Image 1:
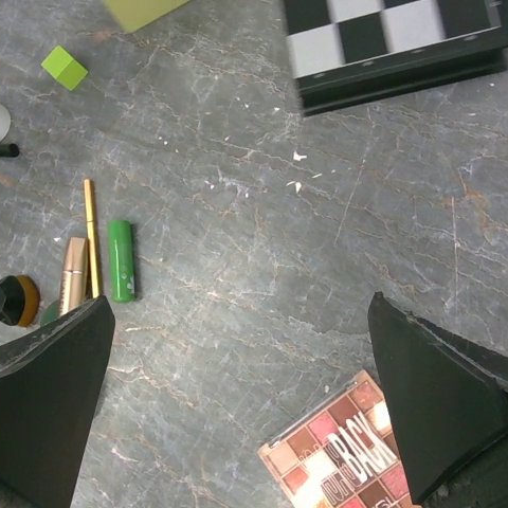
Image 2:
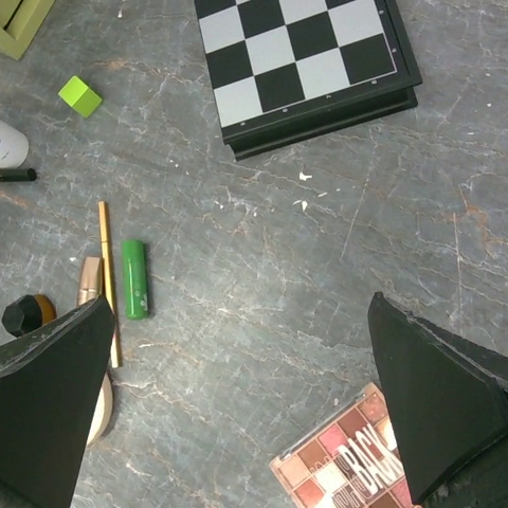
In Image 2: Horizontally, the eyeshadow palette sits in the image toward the right.
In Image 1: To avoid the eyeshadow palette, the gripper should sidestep left.
